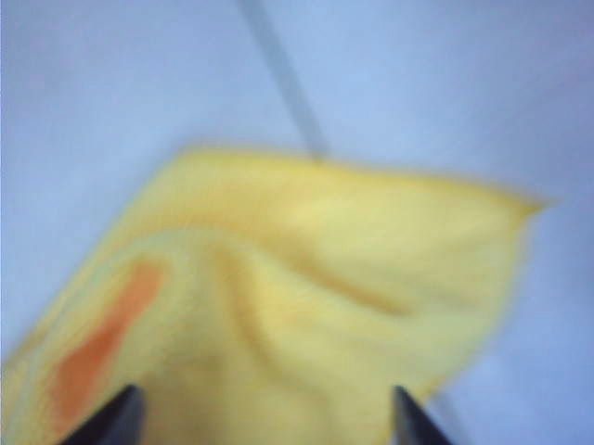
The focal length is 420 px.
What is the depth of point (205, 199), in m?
0.164
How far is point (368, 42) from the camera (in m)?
0.166
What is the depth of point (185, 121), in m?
0.164
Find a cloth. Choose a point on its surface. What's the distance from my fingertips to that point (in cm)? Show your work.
Where the fingertips would meet: pixel (263, 392), depth ≈ 9.5 cm
Cloth: pixel (264, 291), depth ≈ 16.3 cm
Forward = object depth - fingertip depth = 16.3 - 9.5 = 6.8 cm
Right of the fingertips ≈ -0.6 cm
Down from the fingertips ≈ -1.1 cm
Total distance = √(forward² + right² + down²) = √(6.8² + (-0.6)² + (-1.1)²) = 6.9 cm
